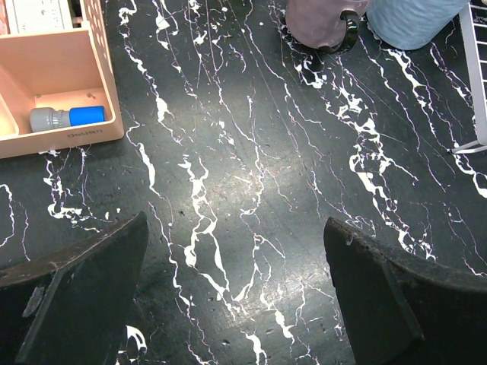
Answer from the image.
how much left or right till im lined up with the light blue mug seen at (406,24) right: 207 millimeters
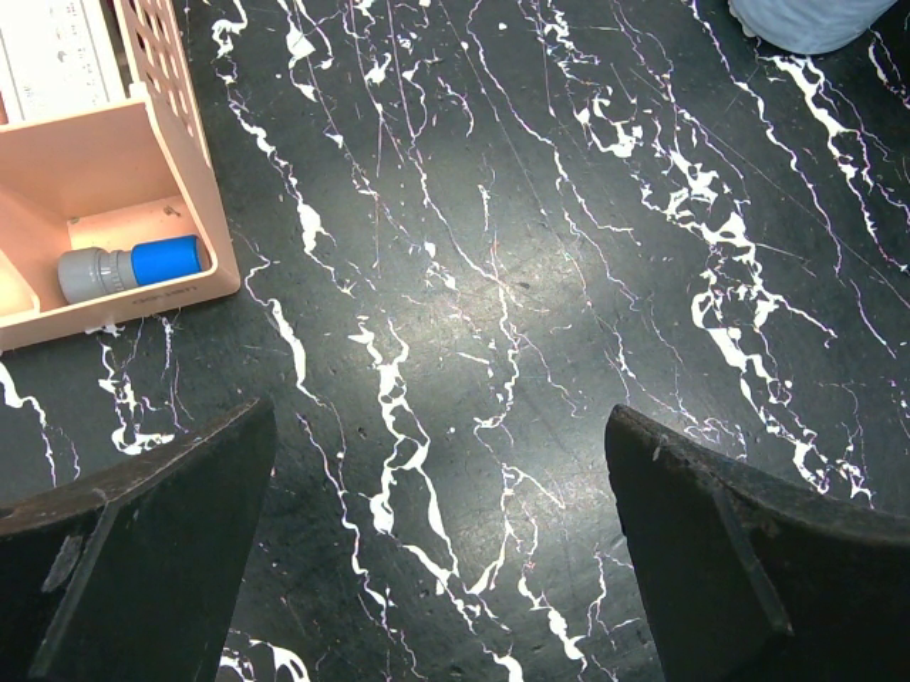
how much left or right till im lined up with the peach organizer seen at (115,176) left: 159 millimeters
